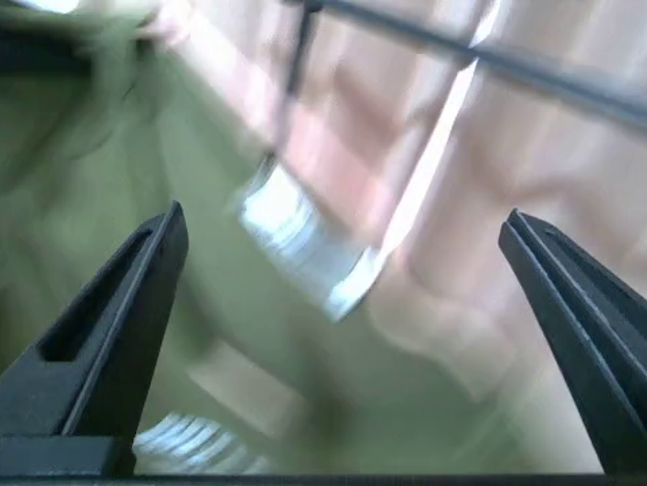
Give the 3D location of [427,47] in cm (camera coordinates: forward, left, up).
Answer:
(54.2, -12.9, 23.9)

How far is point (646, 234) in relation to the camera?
0.474 m

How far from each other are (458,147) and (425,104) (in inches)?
2.90

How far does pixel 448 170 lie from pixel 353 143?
15.2cm

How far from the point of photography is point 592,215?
506 millimetres

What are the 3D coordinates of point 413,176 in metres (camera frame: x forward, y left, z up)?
(0.655, -0.133, 0.098)

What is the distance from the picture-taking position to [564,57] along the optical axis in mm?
470

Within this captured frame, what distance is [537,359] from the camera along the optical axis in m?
0.612

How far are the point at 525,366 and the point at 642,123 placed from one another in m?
0.347

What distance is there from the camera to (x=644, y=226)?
473 mm

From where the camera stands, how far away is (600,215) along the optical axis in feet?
1.641

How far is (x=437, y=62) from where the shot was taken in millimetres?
560

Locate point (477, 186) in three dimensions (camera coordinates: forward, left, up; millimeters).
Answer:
(582, -203, 73)

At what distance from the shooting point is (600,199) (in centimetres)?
49.5

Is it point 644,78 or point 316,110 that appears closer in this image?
point 644,78

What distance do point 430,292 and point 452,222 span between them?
0.432 ft

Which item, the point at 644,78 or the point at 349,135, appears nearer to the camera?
the point at 644,78

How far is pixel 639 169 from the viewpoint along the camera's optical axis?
0.461 m

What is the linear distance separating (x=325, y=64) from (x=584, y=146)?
387mm

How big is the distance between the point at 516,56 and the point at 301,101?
356 mm

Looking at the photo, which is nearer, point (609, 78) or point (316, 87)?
point (609, 78)
